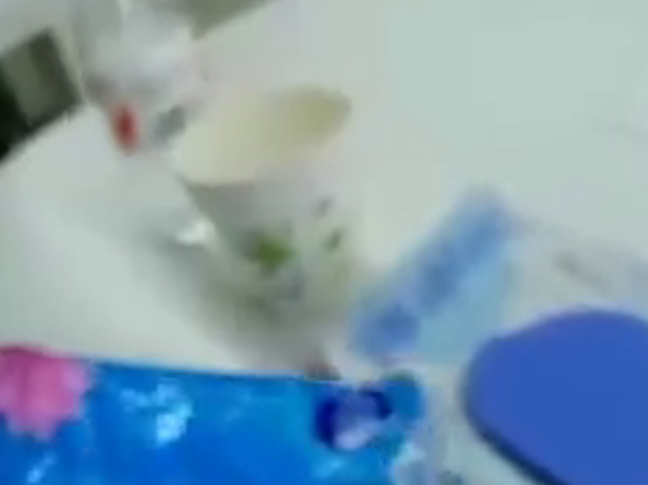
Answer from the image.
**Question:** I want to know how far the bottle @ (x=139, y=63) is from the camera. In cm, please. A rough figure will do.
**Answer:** Roughly 25 centimetres from the viewpoint.

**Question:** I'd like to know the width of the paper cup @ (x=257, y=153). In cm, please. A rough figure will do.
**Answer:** That'd be about 6 centimetres.

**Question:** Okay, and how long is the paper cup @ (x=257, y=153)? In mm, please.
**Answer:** It comes to about 89 millimetres.

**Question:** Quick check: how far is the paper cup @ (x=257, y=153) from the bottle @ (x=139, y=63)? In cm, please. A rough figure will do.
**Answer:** It's about 7 centimetres.

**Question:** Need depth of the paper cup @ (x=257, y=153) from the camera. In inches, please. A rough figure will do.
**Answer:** 10 inches.

